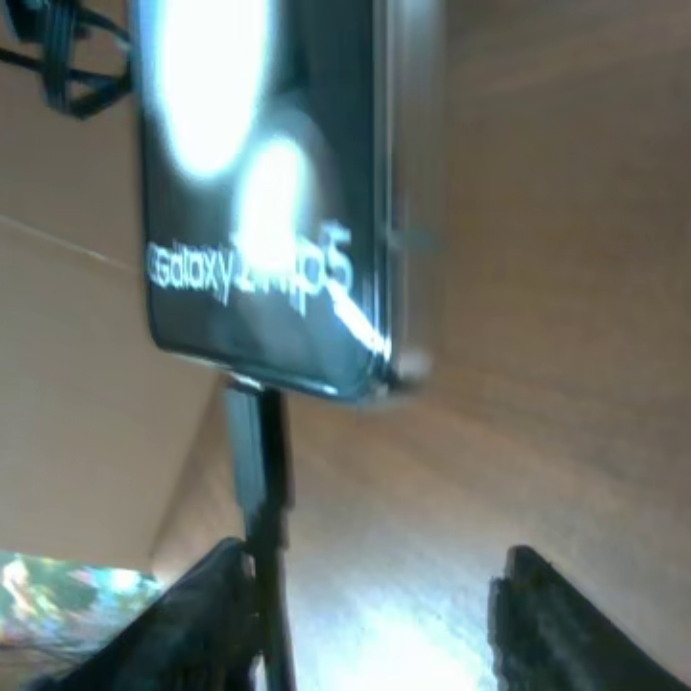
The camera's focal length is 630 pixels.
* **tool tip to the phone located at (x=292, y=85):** 6.9 centimeters.
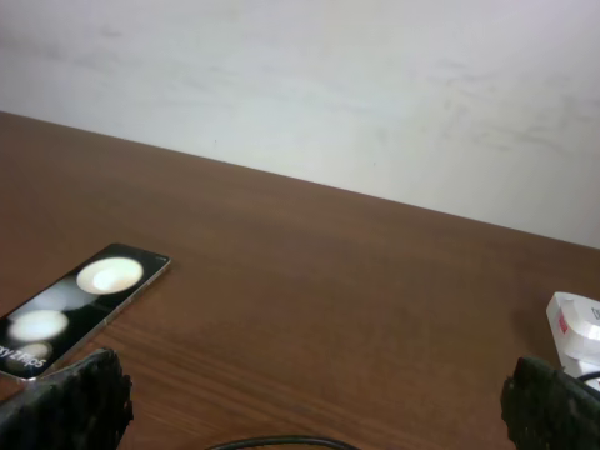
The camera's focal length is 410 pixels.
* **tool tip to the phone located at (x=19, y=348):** 30.2 centimeters.
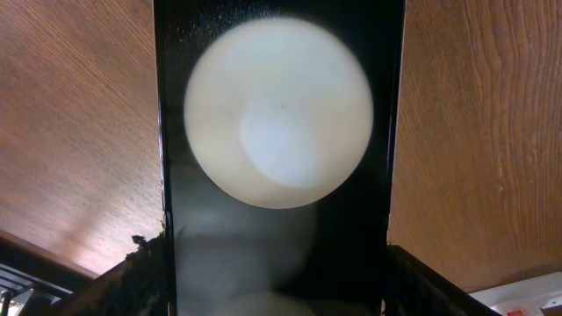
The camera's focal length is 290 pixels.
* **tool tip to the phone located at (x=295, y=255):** 0.7 centimeters.
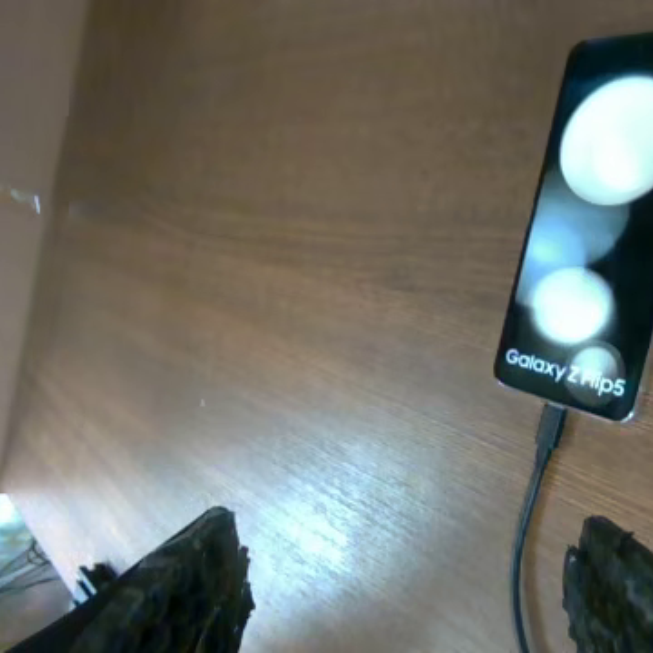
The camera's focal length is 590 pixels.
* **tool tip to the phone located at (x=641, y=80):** 23.3 centimeters.
